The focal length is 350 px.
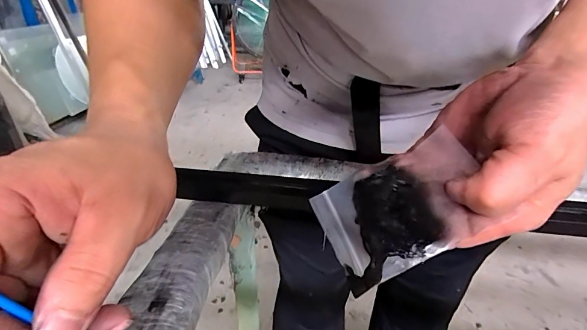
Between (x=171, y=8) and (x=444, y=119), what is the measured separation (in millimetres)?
236

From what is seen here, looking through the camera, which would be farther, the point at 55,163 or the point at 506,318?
the point at 506,318

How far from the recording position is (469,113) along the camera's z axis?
225 mm

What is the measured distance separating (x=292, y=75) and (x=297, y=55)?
0.025 m

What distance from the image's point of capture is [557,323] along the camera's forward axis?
118.1 centimetres

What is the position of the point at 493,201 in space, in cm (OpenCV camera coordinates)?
(10.1, 1.8, 17.7)

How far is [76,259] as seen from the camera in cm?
14.8

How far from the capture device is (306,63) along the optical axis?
0.432 metres

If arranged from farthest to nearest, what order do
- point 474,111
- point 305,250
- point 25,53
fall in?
point 25,53 → point 305,250 → point 474,111

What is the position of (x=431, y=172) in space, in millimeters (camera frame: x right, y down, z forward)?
(88, 5, 223)

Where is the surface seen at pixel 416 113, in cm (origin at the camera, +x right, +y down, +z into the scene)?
(14.3, -5.9, 40.6)

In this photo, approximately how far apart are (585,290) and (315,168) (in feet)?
4.786

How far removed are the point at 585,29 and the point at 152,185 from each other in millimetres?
282

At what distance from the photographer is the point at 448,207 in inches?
8.04

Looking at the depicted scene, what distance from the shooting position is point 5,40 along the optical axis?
6.826 feet

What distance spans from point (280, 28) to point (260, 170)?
0.181 m

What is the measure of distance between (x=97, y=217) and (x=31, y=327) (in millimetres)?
48

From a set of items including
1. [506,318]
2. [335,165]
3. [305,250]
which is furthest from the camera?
[506,318]

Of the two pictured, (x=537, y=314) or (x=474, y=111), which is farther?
(x=537, y=314)

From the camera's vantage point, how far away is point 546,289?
1.296 metres

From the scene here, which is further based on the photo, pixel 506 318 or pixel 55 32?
pixel 55 32

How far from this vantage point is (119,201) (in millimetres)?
160

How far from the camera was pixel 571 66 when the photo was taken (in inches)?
7.90
